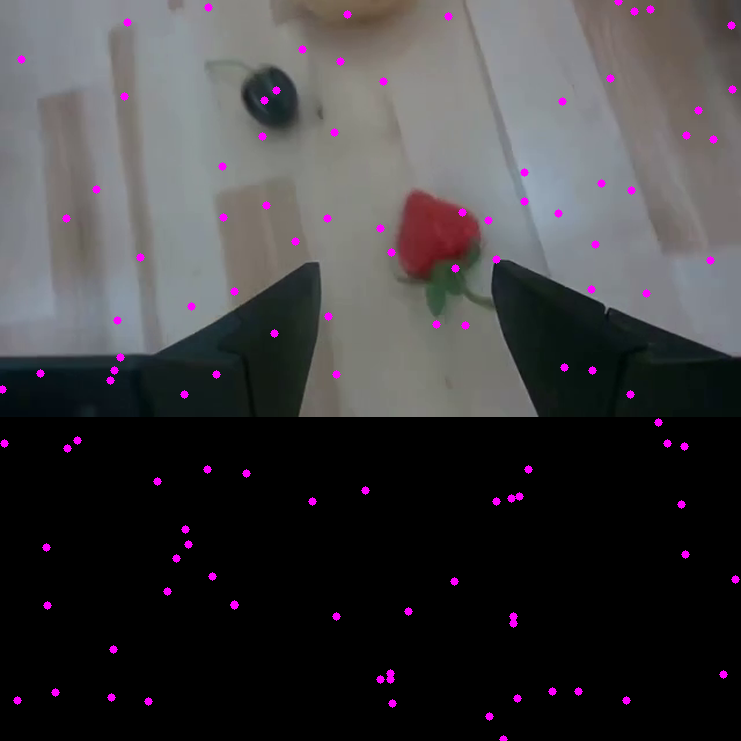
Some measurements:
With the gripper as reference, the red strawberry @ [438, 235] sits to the right.
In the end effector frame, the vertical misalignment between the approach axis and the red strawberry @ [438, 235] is 0.2 centimetres up.
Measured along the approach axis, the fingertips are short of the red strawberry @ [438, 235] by 2.4 centimetres.
